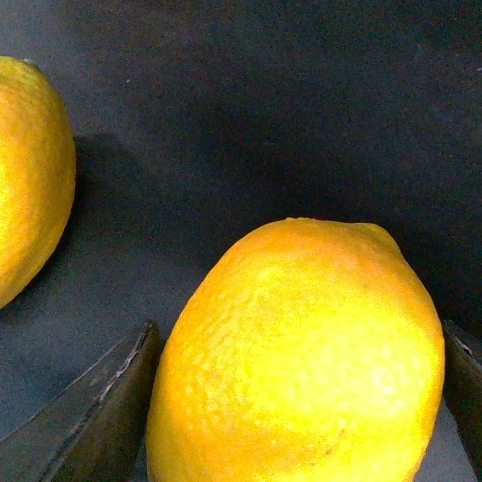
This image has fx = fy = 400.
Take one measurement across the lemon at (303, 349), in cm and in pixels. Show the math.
Actual size ≈ 5.8 cm
Edges: (164, 349), (444, 349)
Size in pixels = 444 − 164 = 280 px
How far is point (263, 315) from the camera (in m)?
0.073
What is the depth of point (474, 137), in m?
0.160
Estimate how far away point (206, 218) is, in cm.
14.4
